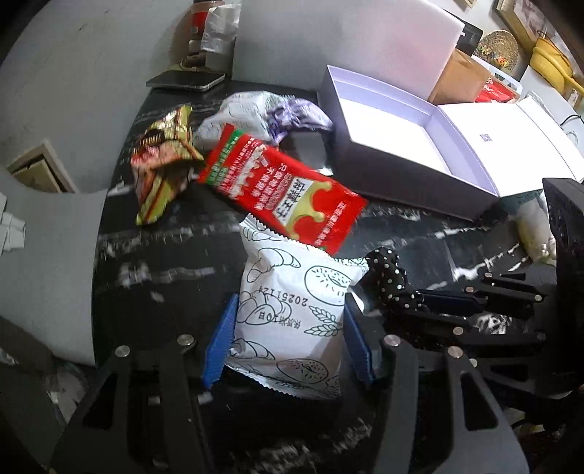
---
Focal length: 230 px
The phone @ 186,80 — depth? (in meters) 0.283
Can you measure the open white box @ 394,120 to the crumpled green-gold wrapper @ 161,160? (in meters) 0.364
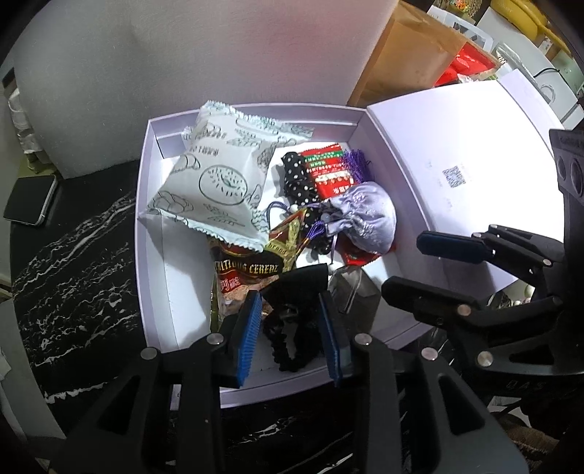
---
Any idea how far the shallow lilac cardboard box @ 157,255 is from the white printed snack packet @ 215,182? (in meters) 0.093
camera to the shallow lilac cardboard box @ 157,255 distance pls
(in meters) 0.154
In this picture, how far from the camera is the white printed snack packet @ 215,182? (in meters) 0.106
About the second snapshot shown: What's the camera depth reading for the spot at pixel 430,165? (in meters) 0.169
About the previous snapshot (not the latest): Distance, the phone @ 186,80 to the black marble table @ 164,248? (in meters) 0.310
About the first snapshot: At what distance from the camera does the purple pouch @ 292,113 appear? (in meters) 0.187
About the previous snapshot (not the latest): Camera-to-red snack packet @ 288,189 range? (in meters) 0.160
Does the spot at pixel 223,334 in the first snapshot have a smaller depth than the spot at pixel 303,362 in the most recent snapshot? Yes
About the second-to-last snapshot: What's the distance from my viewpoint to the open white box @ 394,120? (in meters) 0.324
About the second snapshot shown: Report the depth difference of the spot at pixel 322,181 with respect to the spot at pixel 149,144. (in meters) 0.066
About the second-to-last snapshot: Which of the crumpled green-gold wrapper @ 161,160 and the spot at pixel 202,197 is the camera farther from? spot at pixel 202,197
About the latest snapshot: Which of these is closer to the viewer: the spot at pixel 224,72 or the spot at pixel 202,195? spot at pixel 202,195
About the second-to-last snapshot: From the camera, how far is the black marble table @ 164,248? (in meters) 0.155
